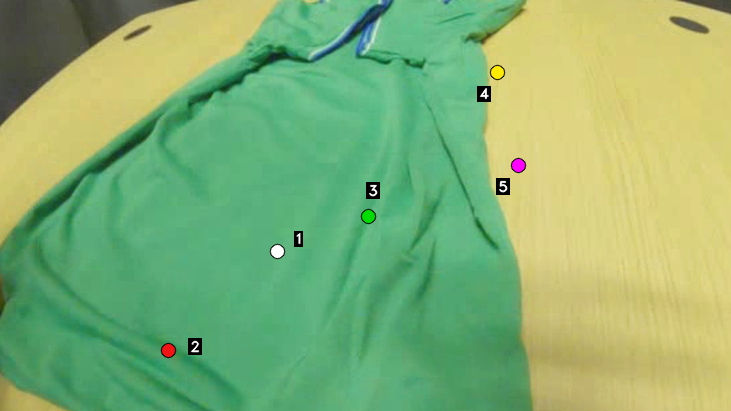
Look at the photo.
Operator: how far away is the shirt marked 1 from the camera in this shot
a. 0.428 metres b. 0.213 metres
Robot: b.
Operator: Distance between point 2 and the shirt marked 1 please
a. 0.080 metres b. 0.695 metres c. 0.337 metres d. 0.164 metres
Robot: a.
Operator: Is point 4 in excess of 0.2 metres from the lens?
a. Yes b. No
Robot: a.
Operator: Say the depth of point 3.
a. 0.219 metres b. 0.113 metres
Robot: a.
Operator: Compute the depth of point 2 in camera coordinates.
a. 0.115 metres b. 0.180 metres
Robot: b.
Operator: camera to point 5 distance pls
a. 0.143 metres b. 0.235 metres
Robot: b.
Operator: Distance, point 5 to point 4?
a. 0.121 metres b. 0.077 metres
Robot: a.
